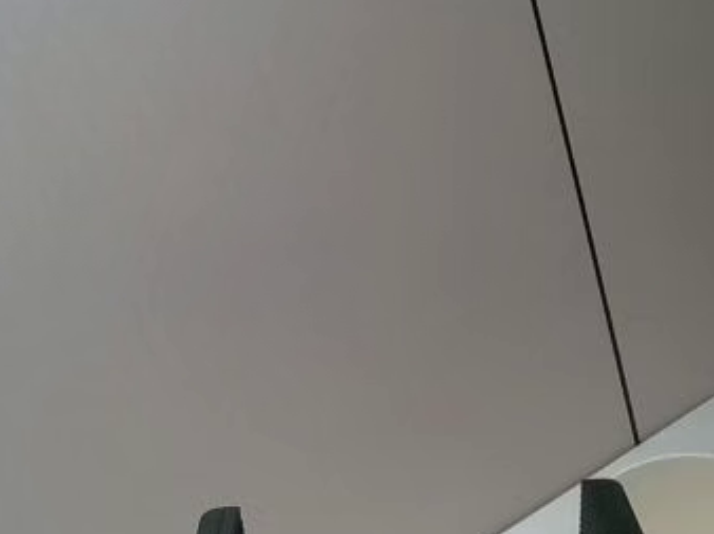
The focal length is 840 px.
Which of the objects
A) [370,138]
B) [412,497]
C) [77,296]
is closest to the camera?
[77,296]

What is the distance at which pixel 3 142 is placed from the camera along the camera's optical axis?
16.06 inches

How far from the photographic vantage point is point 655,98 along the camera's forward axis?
1.903 ft

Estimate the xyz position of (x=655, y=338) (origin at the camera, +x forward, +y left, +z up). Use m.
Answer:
(0.619, -0.224, -0.054)

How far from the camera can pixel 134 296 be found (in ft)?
1.471

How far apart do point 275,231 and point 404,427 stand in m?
0.157

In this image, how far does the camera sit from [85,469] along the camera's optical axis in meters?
0.452

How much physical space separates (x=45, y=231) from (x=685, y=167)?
1.445ft

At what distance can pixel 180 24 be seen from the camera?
43.5cm

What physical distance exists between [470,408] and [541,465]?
0.081 m

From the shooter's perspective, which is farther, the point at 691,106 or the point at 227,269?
the point at 691,106

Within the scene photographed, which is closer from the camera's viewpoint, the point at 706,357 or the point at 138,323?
the point at 138,323

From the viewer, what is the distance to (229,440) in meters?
0.486

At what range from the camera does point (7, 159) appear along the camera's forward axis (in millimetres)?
410

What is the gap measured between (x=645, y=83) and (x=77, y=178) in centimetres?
38.4

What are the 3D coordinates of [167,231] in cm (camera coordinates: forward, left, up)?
(45.1, 10.1, 1.9)

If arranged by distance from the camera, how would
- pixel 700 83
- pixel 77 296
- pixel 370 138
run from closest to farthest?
pixel 77 296 → pixel 370 138 → pixel 700 83

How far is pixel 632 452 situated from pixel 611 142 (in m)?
0.229

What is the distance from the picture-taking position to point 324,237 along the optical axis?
49.1cm

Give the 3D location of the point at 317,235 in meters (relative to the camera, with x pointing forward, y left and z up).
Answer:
(0.489, 0.023, 0.019)

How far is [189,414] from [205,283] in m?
0.075

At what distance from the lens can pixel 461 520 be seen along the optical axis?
0.569 m
